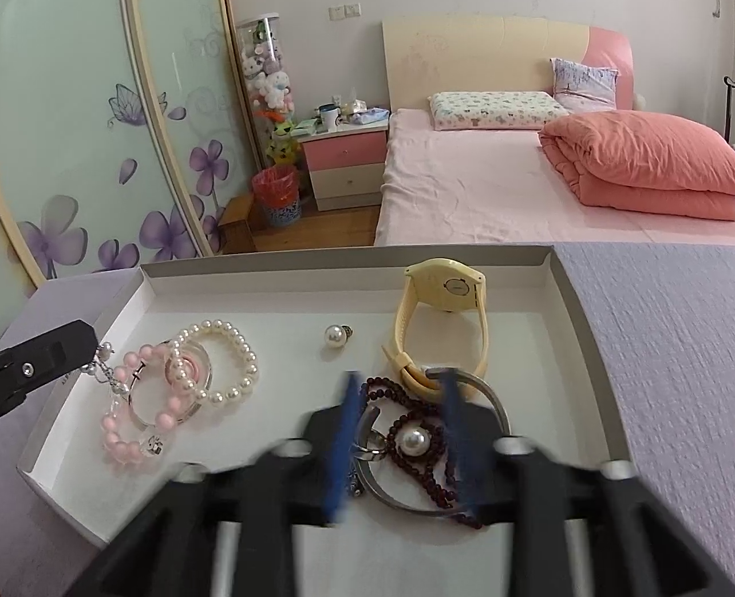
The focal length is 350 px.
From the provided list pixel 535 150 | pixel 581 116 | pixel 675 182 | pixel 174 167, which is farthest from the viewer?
pixel 174 167

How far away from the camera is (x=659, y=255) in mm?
218

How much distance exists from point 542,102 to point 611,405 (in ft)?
5.782

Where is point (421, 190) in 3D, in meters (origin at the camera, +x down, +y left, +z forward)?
(-0.323, -0.158, 1.012)

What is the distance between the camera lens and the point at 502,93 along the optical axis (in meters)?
1.519

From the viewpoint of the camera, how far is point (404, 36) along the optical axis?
1.480 m

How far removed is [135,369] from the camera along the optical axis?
0.666ft

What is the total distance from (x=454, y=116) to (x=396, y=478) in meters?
1.553

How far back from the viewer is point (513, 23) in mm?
1332

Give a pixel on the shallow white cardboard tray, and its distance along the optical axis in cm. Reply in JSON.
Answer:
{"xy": [575, 316], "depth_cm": 15.9}

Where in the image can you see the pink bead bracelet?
[128,435]

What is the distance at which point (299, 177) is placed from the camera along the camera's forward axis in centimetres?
182.2

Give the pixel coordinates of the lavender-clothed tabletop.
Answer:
(717, 378)

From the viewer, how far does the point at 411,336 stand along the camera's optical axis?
0.202 meters

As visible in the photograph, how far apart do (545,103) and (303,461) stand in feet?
5.950

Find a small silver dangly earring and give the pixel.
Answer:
[108,374]

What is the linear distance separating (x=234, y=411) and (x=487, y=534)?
142 mm

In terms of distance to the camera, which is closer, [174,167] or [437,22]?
[174,167]

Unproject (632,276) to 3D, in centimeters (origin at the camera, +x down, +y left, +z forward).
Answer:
(-1.5, -19.4, 20.7)

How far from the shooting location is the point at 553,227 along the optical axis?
0.776 meters
